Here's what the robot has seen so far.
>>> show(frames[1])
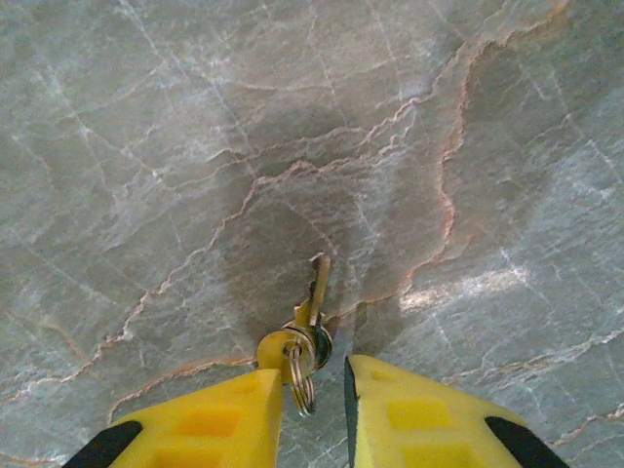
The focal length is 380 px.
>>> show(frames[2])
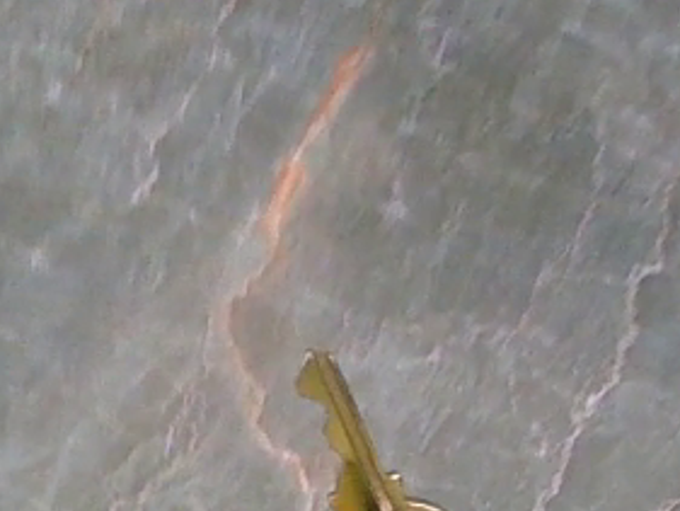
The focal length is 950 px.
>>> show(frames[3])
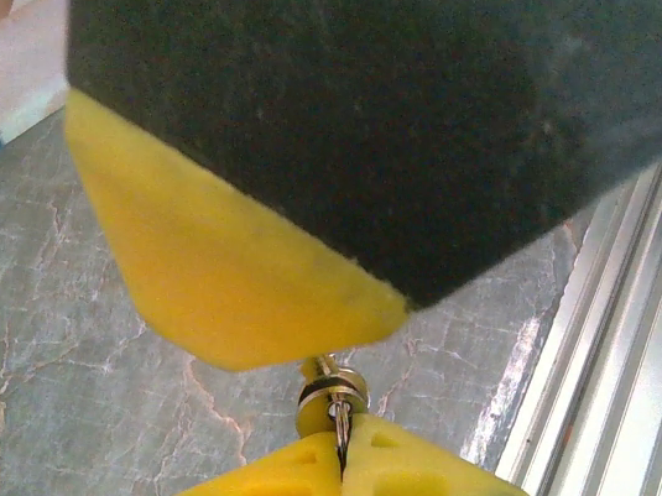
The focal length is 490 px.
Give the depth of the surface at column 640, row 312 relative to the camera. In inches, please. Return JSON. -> {"value_in": 11.3}
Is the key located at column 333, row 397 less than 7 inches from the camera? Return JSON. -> {"value": true}
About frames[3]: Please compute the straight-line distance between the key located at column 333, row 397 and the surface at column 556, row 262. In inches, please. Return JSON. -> {"value_in": 9.4}
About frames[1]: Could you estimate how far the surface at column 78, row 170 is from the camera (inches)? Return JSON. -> {"value_in": 3.3}
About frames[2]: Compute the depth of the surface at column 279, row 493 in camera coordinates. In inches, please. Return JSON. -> {"value_in": 7.7}
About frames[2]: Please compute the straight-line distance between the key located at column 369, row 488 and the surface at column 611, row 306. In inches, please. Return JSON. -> {"value_in": 4.8}
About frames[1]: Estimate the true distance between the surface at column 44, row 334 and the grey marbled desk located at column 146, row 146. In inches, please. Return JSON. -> {"value_in": 2.1}
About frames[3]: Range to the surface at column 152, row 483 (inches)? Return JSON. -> {"value_in": 9.2}
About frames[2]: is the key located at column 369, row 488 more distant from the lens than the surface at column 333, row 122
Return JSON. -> {"value": false}
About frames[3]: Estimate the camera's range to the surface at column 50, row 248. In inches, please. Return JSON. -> {"value_in": 10.6}
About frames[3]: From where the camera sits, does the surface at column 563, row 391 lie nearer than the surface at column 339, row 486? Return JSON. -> {"value": false}
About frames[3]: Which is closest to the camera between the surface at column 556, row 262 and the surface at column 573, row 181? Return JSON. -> {"value": "surface at column 573, row 181"}
